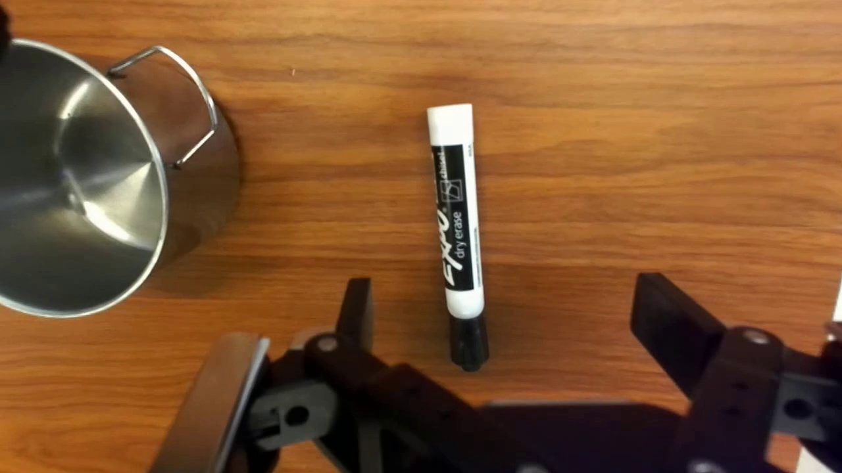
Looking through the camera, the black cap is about 240 mm away.
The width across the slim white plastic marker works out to 18 mm.
